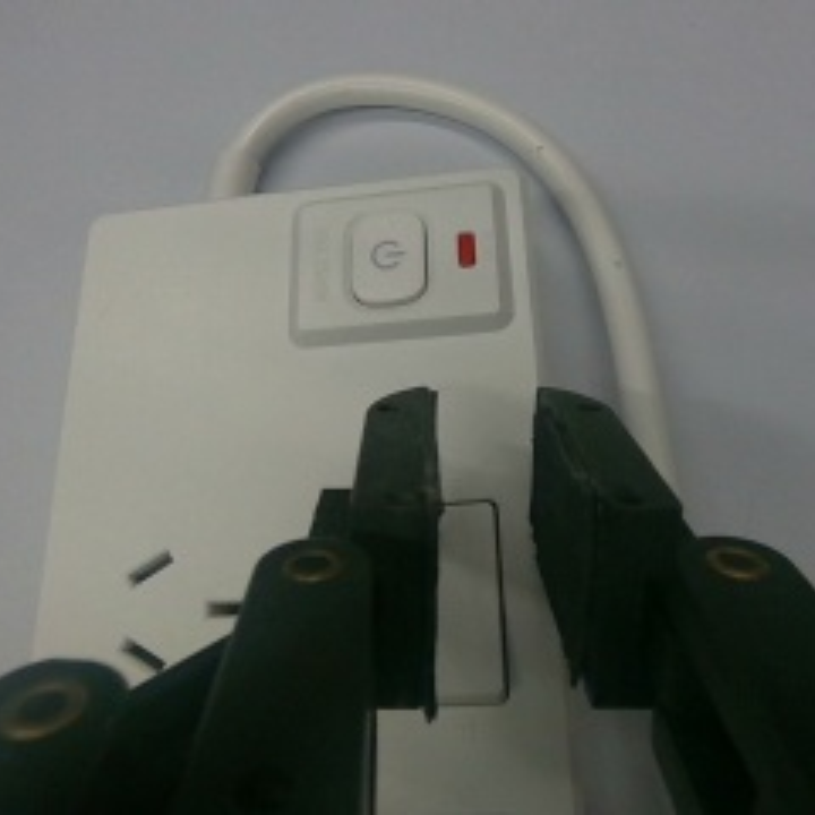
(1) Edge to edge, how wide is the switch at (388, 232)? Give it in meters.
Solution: Maybe 0.013 m.
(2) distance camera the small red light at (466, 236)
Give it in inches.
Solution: Depth: 5.1 in.
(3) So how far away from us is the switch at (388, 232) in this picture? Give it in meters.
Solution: It's 0.131 m away.
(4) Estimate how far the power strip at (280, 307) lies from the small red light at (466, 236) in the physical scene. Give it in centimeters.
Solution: Around 3.5 cm.
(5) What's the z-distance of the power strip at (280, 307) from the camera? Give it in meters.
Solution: That's 0.132 m.
